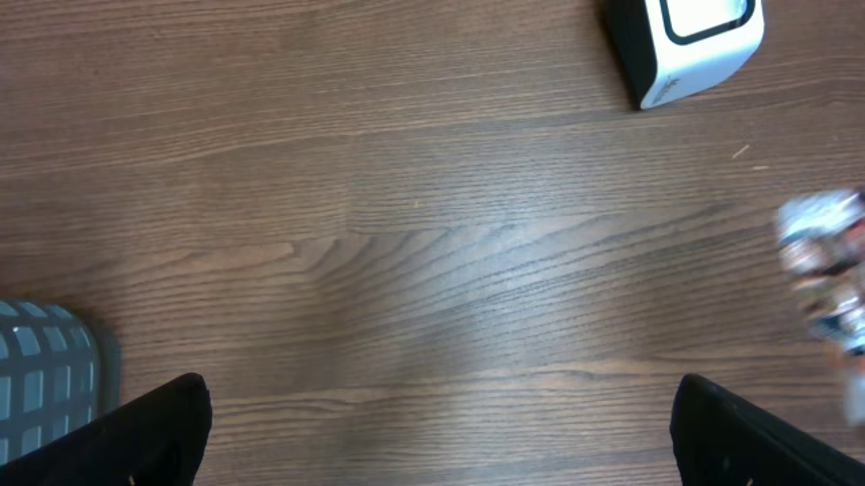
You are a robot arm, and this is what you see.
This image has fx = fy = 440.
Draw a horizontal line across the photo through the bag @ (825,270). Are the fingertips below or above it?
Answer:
below
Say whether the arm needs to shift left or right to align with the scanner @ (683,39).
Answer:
right
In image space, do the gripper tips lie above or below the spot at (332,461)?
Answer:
above
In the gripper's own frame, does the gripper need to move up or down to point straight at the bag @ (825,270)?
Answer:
down
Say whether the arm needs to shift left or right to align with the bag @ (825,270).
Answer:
right
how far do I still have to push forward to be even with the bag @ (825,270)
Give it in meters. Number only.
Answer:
0.251
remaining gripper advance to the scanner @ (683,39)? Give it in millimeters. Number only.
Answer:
284
